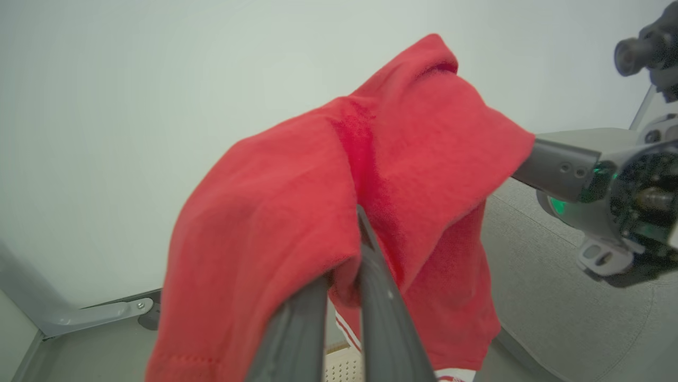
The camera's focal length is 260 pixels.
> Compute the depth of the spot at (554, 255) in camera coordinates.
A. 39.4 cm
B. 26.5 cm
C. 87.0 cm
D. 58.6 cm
A.
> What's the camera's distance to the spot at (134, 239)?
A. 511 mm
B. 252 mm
A.
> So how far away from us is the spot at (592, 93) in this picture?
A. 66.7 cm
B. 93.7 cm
B.
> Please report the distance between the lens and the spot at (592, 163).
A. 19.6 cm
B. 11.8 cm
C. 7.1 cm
B.
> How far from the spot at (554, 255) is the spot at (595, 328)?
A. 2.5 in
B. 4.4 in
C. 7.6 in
B.
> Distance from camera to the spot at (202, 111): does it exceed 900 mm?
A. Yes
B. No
B.
